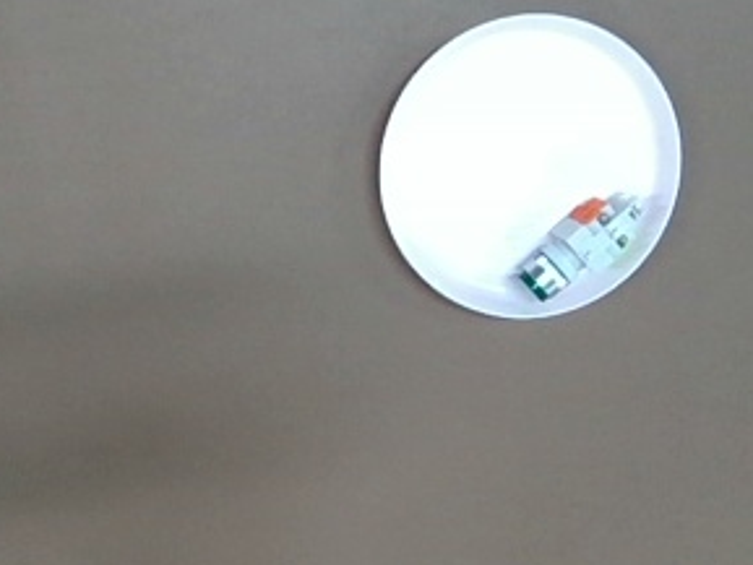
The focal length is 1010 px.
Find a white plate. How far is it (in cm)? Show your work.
Position in the image: (535, 113)
Edge pixels: (530, 16), (530, 316)
Size in the image = 316 - 16 = 300 px
Actual size ≈ 18.2 cm
Depth = focal length × actual size / size in the image = 1010 × 18.2 / 300 = 61.3 cm
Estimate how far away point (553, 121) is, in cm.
61.9
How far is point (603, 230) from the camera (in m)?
0.61
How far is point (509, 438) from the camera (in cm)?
66.6
